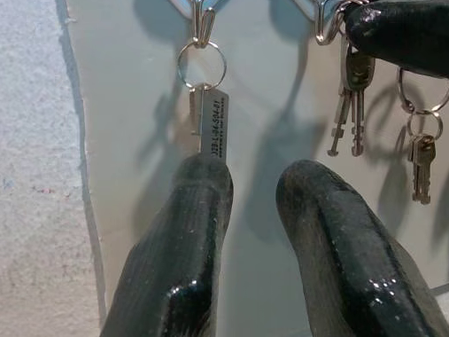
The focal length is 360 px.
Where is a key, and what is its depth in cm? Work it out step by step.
Location: (208, 101)
Endpoints: (191, 122), (227, 122)
Size in the image = 227 − 191 = 36 px
Actual size ≈ 1.7 cm
Depth = focal length × actual size / size in the image = 360 × 1.7 / 36 = 17.0 cm
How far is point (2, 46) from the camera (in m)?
0.14
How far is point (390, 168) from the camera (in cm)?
20.9
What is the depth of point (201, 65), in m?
0.16
